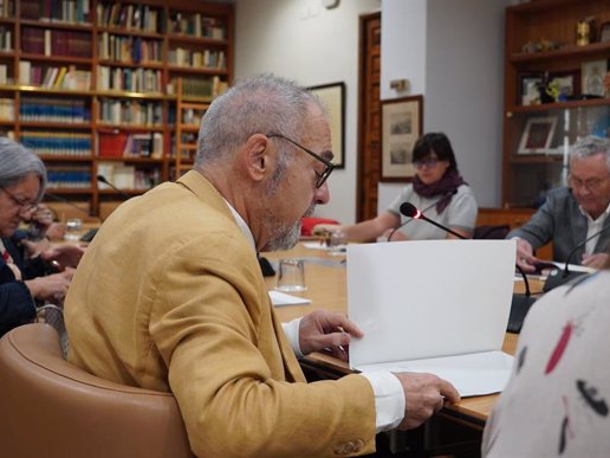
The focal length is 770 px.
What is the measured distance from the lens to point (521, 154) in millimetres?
5637

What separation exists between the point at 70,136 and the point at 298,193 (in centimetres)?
686

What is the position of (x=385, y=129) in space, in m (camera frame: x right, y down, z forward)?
(0.62, -0.76, 5.88)

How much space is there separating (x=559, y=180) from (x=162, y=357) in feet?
15.5

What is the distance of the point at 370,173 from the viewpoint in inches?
268

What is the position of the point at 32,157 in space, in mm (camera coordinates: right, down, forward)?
(-786, -205, 2232)

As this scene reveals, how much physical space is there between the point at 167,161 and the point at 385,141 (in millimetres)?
3128

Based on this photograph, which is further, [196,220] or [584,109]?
[584,109]

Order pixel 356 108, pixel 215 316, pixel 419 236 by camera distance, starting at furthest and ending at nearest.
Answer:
pixel 356 108 → pixel 419 236 → pixel 215 316

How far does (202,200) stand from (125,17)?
281 inches

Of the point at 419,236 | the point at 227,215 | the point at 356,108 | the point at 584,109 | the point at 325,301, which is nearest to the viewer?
the point at 227,215

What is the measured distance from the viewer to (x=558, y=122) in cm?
535

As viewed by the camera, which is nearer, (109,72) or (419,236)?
(419,236)

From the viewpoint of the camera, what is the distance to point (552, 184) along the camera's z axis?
17.7ft

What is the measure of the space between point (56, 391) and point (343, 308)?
1175 millimetres

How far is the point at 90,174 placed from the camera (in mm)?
7922

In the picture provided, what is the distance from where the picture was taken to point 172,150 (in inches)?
326

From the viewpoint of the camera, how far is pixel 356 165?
6.83 metres

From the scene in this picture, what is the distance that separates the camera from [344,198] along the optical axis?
6988mm

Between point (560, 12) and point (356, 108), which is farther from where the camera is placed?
point (356, 108)

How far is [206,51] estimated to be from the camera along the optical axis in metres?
8.40

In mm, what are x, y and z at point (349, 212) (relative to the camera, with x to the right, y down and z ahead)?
(400, -149, 6953)

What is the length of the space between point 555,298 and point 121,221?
0.70m
